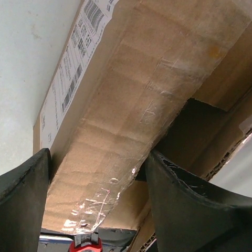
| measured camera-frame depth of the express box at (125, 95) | 11 cm |
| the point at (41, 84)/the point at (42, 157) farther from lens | the point at (41, 84) |
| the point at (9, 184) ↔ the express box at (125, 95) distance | 6 cm |
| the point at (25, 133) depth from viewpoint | 24 cm |
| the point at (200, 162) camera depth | 15 cm |
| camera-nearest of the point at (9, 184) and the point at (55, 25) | the point at (9, 184) |
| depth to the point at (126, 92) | 11 cm |
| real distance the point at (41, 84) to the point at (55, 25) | 6 cm |
